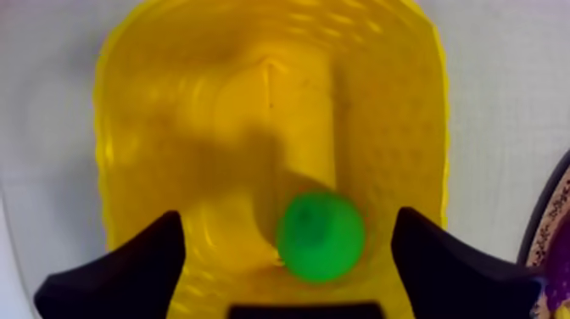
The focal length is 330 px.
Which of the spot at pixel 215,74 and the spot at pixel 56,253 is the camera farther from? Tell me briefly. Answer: The spot at pixel 56,253, by depth.
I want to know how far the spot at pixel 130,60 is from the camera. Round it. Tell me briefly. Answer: That's 15 centimetres.
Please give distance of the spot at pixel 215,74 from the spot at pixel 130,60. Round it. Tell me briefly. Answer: Close to 9 centimetres.
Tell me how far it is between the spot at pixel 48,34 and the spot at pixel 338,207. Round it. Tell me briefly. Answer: Roughly 32 centimetres in a straight line.
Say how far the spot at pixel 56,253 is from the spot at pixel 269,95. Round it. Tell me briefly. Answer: Best guess: 27 centimetres.
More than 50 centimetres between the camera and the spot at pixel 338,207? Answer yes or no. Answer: no
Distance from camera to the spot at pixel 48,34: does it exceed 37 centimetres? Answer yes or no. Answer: no
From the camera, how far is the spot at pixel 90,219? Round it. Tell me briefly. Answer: It's 27 centimetres away.
